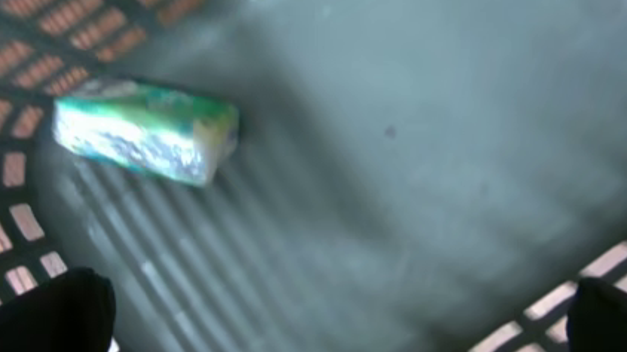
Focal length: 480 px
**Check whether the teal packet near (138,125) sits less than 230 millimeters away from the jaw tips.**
yes

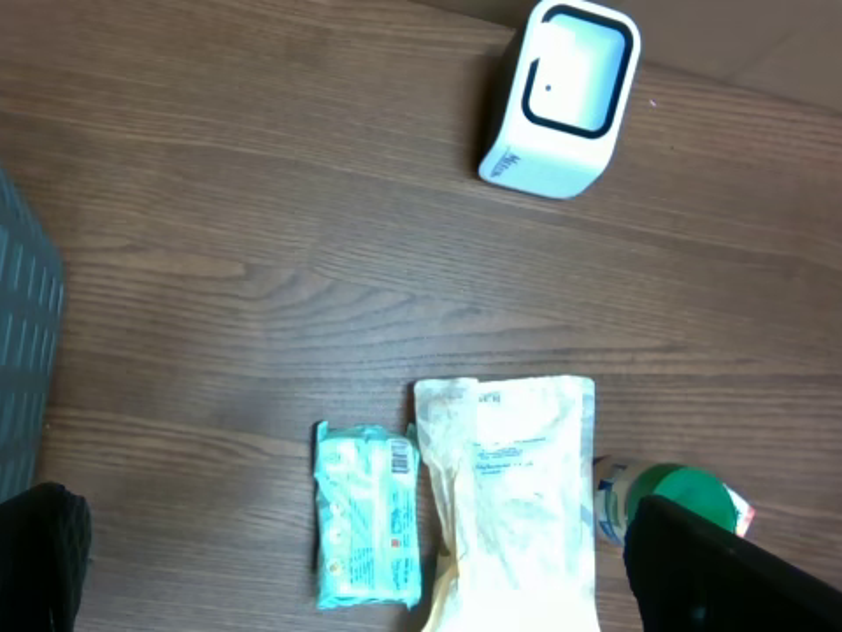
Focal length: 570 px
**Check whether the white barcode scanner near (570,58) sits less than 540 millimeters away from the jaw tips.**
yes

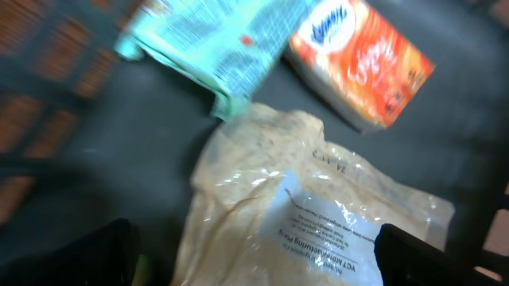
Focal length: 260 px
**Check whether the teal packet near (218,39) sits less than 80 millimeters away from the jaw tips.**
no

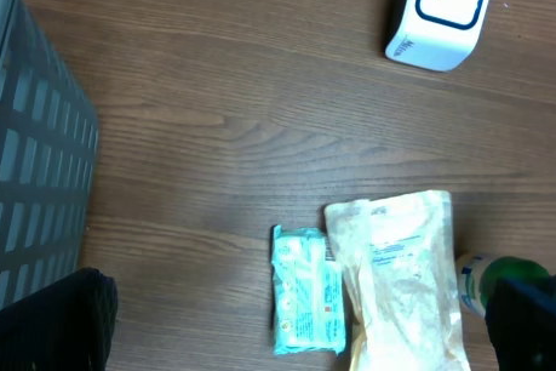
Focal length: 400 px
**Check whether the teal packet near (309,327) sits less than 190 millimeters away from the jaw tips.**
no

